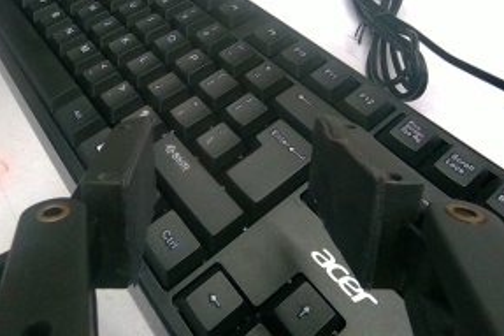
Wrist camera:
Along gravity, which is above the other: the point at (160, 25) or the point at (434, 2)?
The point at (160, 25).
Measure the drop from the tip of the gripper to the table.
5.2 centimeters.
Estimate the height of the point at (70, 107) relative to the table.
1.9 centimeters.
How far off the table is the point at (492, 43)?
0.0 centimeters.
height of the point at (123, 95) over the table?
2.1 centimeters.
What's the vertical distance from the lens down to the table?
14.4 centimeters.
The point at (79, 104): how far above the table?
2.0 centimeters.
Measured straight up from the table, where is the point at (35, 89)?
1.6 centimeters.
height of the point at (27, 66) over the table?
1.7 centimeters.
